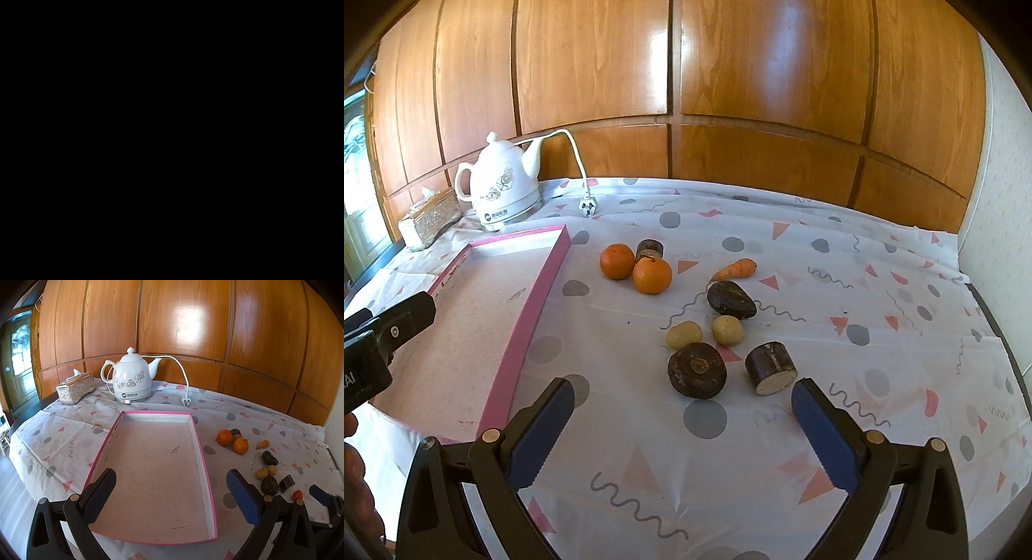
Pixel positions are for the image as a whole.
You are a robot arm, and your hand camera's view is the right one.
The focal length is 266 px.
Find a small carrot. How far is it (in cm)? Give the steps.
Pixel: (733, 269)
Edge pixels: (717, 271), (757, 266)
Size in the image = √((757 - 717)² + (271 - 266)²) = 40 px
Physical size ≈ 4.7 cm
Distance = focal length · physical size / size in the image = 266 · 4.7 / 40 = 31.3 cm
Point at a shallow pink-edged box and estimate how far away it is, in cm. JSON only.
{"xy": [546, 276], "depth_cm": 25.9}
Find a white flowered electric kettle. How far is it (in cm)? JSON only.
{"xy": [503, 185], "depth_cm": 37.3}
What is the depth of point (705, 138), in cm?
43.7
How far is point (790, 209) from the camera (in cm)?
45.5
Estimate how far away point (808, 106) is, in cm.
34.7
